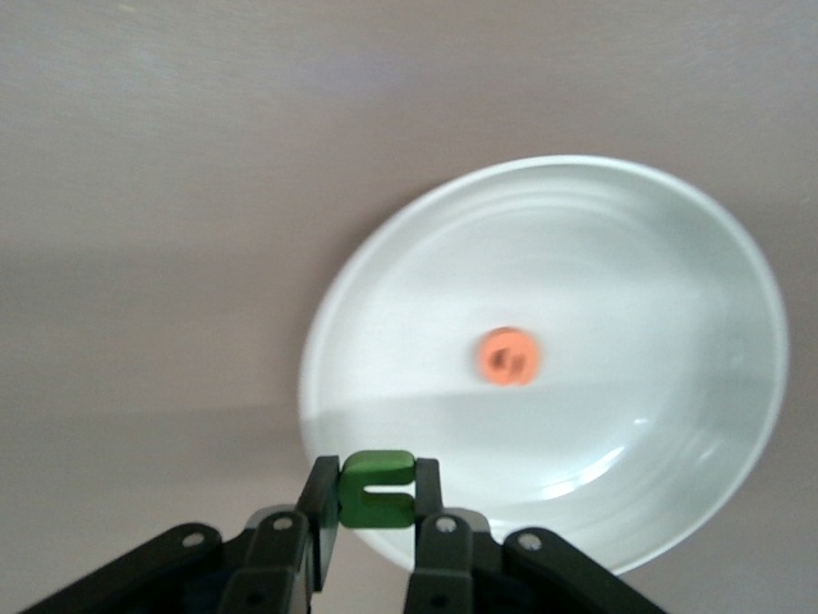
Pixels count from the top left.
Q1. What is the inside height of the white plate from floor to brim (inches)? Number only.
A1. 0.8

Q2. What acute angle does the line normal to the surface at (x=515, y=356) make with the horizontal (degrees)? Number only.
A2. 88

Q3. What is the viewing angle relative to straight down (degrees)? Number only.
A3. 17

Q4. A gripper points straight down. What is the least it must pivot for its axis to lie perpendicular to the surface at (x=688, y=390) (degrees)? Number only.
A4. 18

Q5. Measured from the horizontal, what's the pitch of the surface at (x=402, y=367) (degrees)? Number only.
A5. 6

